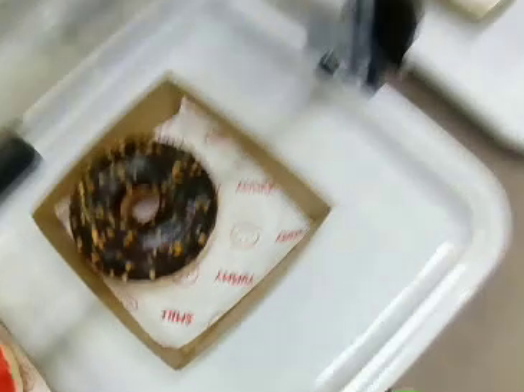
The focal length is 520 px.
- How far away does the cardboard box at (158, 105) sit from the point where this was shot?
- About 13.0 in from the camera.
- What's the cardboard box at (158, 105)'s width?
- 5.7 in, roughly.
